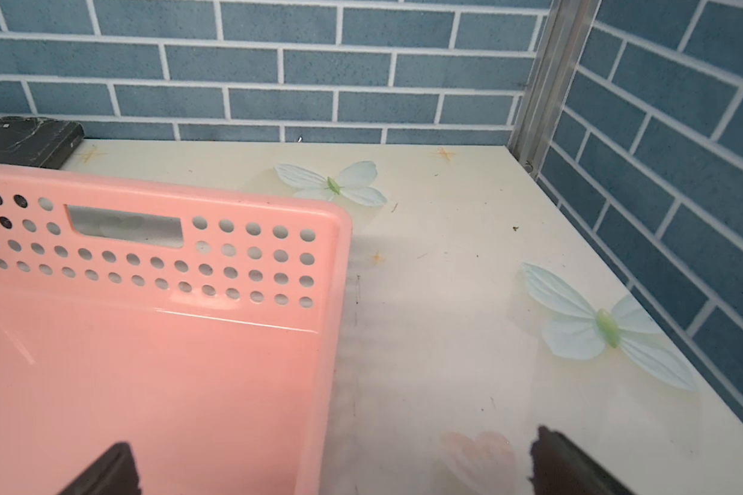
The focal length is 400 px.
**Left or right of the gripper: the black book at (x=10, y=140)?**
Left.

**Would the hand remain short of the black book at (x=10, y=140) following a 54 cm forward move along its axis?**
Nope.

